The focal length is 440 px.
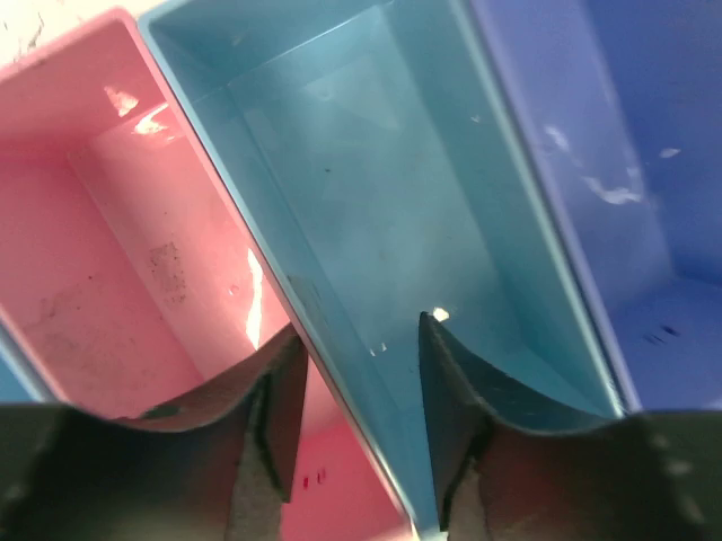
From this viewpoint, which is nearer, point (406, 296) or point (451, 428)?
point (451, 428)

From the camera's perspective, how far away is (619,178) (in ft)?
0.640

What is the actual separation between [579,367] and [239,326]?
5.53 inches

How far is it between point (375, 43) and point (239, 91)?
0.059 metres

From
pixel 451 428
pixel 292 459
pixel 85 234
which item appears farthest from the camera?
pixel 85 234

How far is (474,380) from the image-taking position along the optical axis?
9.2cm

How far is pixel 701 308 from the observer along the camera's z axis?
17.6 cm

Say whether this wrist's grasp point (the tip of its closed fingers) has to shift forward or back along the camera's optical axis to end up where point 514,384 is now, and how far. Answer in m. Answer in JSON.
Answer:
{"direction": "back", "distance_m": 0.060}

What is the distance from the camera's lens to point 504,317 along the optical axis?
8.12 inches

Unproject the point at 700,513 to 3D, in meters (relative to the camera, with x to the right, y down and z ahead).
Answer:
(0.024, 0.017, 0.031)

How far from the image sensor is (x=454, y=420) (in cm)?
9.9

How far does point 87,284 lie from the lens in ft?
0.510

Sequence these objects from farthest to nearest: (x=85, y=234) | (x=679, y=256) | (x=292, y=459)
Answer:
1. (x=679, y=256)
2. (x=85, y=234)
3. (x=292, y=459)

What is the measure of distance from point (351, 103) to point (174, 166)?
0.079 meters

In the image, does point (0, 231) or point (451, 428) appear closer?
point (451, 428)

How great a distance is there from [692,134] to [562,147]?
46 mm

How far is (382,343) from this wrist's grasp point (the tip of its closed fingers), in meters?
0.060

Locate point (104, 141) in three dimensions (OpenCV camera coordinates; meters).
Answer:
(-0.108, -0.054, 0.180)

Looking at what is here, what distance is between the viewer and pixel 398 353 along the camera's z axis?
20.8 centimetres

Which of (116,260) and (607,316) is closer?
(116,260)

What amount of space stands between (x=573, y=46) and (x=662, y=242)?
96 mm

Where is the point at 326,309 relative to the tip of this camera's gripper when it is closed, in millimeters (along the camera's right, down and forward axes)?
(-13, -5, 15)

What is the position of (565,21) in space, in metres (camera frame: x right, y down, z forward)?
(0.082, -0.103, 0.180)

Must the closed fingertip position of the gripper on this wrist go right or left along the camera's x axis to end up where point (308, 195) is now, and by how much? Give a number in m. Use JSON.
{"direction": "left", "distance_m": 0.024}

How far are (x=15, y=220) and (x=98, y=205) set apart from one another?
50 mm

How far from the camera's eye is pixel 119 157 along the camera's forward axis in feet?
0.598

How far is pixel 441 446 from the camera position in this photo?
116 millimetres
